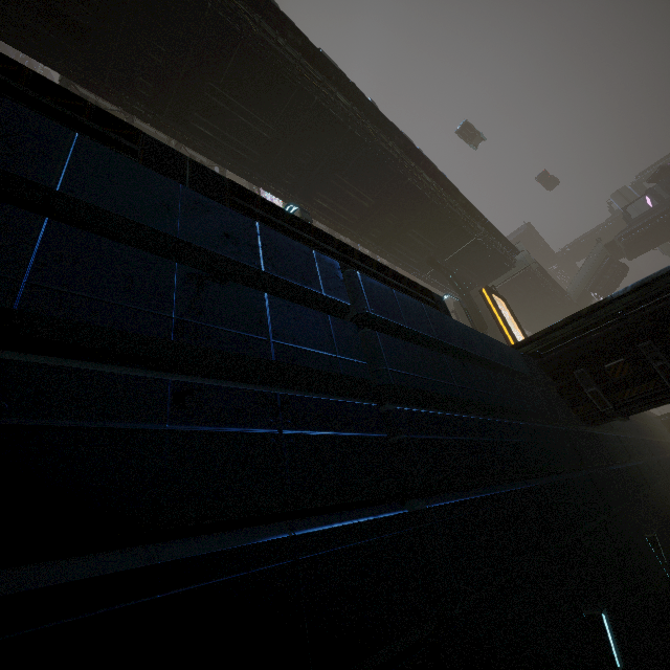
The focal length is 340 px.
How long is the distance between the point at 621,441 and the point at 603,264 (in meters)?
36.1

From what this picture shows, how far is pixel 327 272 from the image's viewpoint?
3.86 metres

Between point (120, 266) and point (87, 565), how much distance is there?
64.2 inches

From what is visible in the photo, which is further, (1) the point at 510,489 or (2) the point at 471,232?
(2) the point at 471,232

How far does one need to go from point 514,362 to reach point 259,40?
499 inches

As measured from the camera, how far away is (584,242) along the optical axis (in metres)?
54.9

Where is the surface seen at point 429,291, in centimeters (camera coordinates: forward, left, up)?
(765, -216, 99)

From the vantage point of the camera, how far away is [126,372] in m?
1.86

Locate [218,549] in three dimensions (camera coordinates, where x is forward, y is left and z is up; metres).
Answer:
(1.71, 0.60, -1.09)

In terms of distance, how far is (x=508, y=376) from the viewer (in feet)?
23.0

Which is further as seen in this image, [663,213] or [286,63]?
[663,213]

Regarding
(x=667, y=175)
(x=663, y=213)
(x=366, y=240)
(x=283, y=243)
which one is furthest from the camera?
(x=667, y=175)

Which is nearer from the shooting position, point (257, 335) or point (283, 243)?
point (257, 335)

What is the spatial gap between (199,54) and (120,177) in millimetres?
12022

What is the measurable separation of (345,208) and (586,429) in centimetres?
1381

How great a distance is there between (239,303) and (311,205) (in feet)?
51.2

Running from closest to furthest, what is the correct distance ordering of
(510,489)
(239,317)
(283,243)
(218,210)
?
(239,317) → (218,210) → (283,243) → (510,489)

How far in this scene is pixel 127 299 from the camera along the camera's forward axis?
206cm

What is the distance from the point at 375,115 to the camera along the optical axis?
14.5 m

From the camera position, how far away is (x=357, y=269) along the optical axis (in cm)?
597

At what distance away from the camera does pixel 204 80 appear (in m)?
11.6

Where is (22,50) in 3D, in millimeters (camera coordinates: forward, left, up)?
(10664, 9948, 9048)

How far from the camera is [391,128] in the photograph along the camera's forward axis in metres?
15.1
